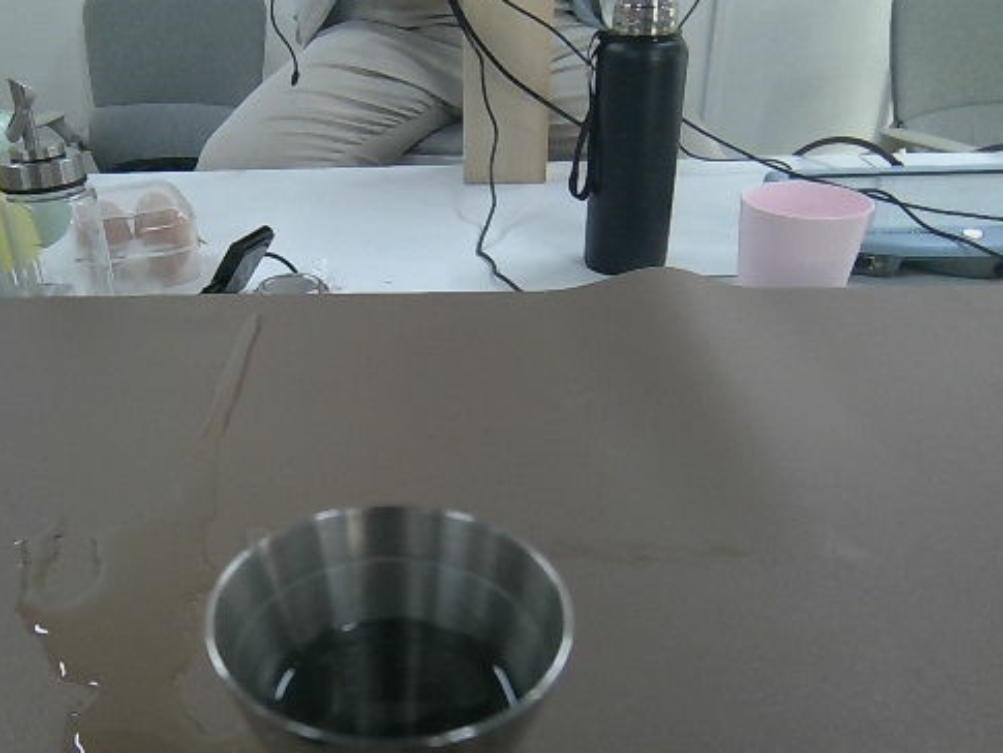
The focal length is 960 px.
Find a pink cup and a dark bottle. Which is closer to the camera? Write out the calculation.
Pink cup: at (803, 228), depth ≈ 56.0 cm
Dark bottle: at (642, 48), depth ≈ 73.9 cm
Depths: 56.0 < 73.9
Answer: pink cup
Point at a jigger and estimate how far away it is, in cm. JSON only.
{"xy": [389, 642], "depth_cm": 14.5}
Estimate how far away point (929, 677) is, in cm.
27.1
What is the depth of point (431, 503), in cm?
35.6
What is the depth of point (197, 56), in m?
2.137
